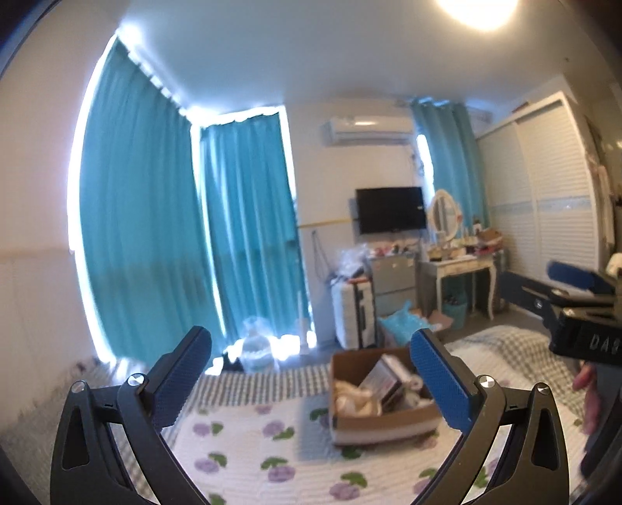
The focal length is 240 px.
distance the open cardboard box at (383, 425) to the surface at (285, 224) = 2.09 meters
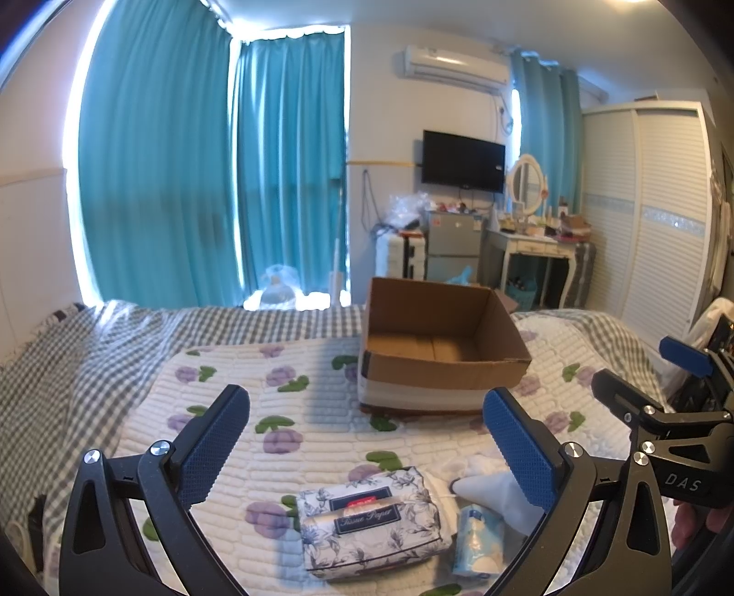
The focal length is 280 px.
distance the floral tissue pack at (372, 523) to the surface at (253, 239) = 2.26 meters
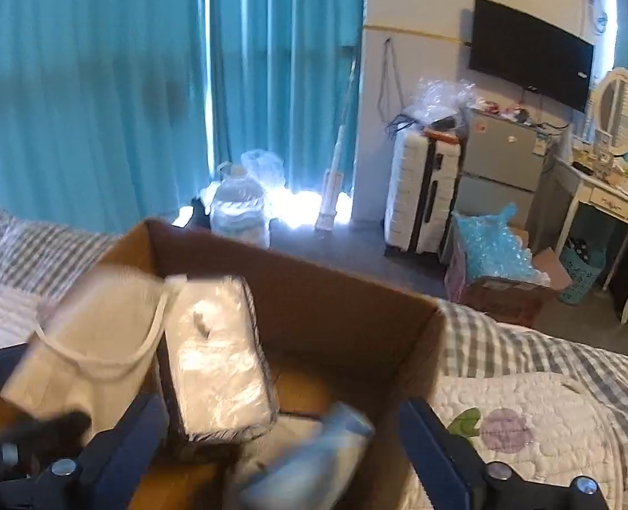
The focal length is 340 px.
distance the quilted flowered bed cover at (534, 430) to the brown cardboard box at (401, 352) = 0.13 meters
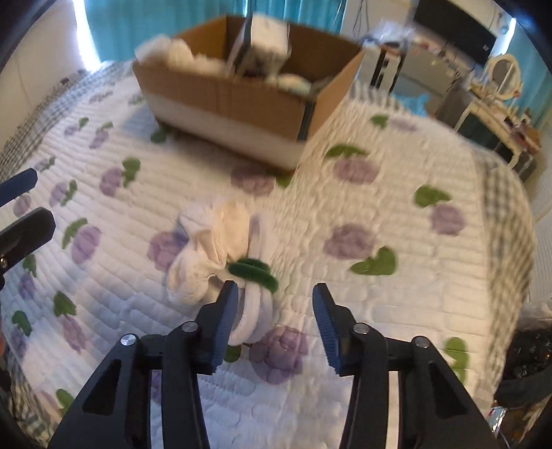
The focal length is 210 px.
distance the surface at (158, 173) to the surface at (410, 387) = 0.27 meters
